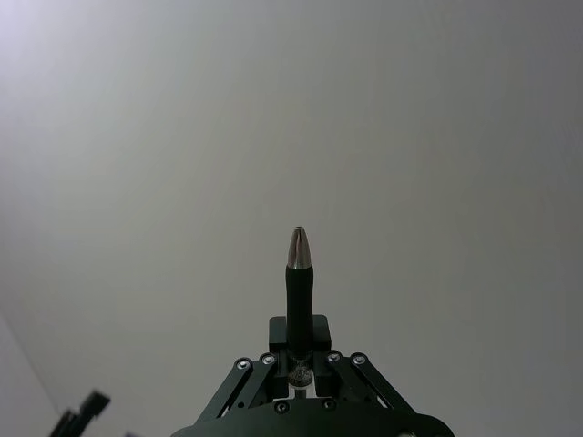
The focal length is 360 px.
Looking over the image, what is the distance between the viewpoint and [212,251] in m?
0.415

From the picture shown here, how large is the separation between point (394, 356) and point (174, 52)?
384 mm

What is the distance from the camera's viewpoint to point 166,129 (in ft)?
1.294

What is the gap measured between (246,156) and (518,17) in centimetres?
24.3

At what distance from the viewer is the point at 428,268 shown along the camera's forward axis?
31.3cm

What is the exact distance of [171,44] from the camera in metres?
0.363

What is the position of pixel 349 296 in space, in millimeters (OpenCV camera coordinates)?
(56, 78, 360)

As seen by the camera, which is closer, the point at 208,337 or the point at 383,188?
the point at 383,188

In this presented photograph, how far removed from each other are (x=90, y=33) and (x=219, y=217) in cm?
25.6

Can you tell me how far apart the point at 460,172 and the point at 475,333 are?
14.6 centimetres

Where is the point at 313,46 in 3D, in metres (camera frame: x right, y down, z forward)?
(0.017, -0.144, 0.299)

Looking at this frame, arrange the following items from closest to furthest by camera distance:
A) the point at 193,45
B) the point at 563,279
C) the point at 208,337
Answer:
the point at 563,279 → the point at 193,45 → the point at 208,337

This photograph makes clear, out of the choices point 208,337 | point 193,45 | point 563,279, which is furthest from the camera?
point 208,337

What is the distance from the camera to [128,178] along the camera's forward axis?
1.420 ft

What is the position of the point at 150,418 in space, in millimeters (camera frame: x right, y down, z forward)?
(-232, 325, 577)

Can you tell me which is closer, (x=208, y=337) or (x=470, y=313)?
(x=470, y=313)

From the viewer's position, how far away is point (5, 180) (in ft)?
1.675

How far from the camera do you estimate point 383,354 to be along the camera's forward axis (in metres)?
0.367

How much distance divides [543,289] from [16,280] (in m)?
0.713

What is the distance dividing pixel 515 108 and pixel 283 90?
0.185m

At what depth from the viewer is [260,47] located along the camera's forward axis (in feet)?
1.059

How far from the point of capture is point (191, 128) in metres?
0.379

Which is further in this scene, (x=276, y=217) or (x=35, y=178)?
(x=35, y=178)
